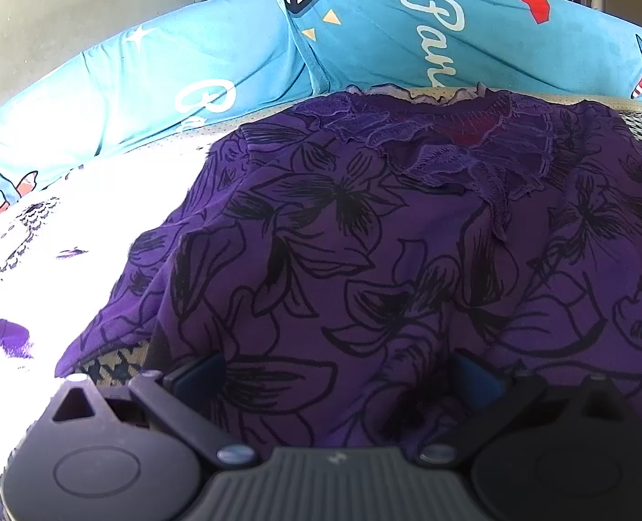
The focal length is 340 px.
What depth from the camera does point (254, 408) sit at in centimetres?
13.8

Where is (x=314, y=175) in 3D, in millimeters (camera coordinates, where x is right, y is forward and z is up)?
(-5, 233, 59)

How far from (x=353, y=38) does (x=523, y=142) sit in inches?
8.69

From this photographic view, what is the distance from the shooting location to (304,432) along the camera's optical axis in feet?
0.423

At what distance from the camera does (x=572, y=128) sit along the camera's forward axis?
26.1cm

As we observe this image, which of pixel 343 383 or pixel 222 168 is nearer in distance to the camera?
pixel 343 383

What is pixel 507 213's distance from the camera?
192mm

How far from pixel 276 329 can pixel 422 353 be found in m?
0.071

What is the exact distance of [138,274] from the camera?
0.655ft

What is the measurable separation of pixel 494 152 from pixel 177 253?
0.240 m

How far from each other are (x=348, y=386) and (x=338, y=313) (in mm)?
39

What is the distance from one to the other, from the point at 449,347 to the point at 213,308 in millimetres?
112

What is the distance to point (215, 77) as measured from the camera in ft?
1.133

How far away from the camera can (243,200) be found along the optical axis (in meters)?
0.218

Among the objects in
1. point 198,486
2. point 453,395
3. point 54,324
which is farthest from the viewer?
point 54,324

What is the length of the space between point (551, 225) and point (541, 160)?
0.084 meters

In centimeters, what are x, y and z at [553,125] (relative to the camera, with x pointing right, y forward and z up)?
(23.6, 27.1, 14.2)

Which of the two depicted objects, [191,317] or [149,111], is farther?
[149,111]

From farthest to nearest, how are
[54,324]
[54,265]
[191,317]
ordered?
1. [54,265]
2. [54,324]
3. [191,317]

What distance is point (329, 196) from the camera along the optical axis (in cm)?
21.8

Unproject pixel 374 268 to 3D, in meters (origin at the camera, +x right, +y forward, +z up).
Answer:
(0.029, 0.184, -0.005)

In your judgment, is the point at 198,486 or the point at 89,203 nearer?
the point at 198,486

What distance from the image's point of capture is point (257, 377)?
14.9cm
